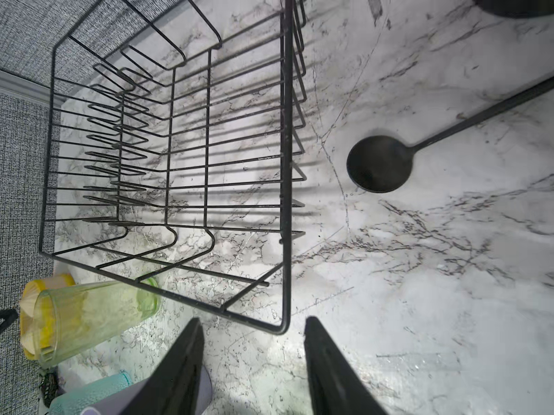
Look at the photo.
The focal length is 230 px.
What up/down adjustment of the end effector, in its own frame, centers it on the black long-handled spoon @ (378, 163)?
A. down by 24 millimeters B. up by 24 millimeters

B. up by 24 millimeters

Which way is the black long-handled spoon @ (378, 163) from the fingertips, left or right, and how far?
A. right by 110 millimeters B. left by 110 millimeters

A. right by 110 millimeters

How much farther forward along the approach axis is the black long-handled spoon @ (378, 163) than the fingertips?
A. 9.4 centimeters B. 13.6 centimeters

B. 13.6 centimeters

